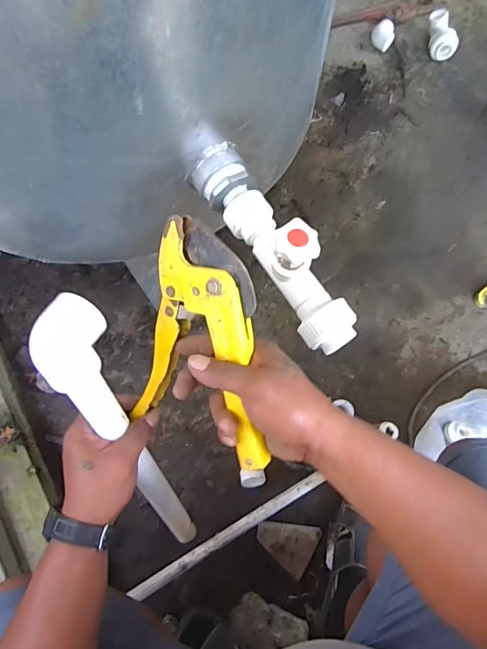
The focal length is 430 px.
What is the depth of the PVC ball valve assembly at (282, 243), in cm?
50.3
